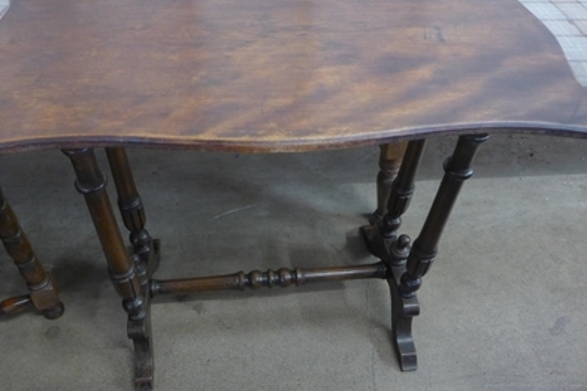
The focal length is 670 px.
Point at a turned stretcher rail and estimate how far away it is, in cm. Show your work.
Pixel: (268, 278)
Opposite edges: (151, 287), (384, 269)
Span in pixels = √((384 - 151)² + (287 - 269)²) = 234 px
Physical span ≈ 51.2 cm
Distance from the camera = focal length · physical span / span in pixels = 670 · 51.2 / 234 = 146.6 cm
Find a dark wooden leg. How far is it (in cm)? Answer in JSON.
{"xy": [117, 264], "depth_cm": 128.2}
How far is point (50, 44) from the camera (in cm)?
112.0
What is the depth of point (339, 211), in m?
1.79
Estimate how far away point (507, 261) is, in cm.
168.0
